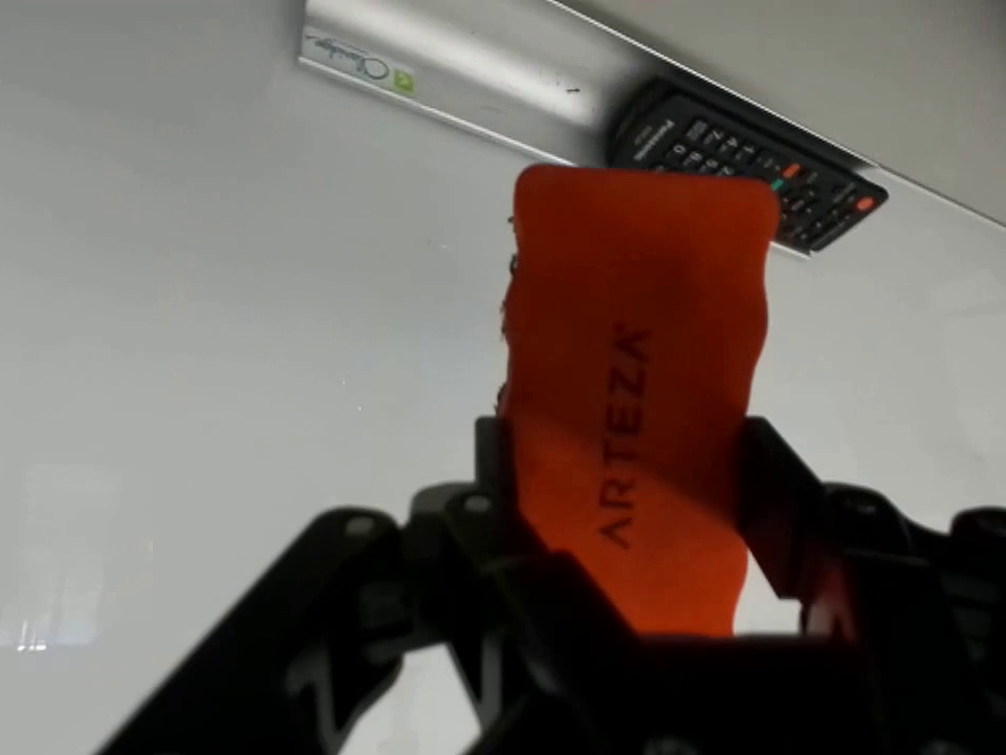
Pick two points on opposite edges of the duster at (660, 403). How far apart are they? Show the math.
Physical size ~ 4.9 cm
Opposite edges: (505, 391), (745, 410)
Size in pixels = sqrt((745 - 505)**2 + (410 - 391)**2) = 241 px
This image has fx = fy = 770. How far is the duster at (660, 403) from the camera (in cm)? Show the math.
Distance from the camera = focal length * physical size / size in pixels = 770 * 4.9 / 241 = 15.7 cm
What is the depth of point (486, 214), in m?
0.36
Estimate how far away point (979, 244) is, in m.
0.52
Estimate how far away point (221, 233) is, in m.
0.31
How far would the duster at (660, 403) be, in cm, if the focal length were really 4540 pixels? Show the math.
Distance from the camera = focal length * physical size / size in pixels = 4540 * 4.9 / 241 = 92.3 cm
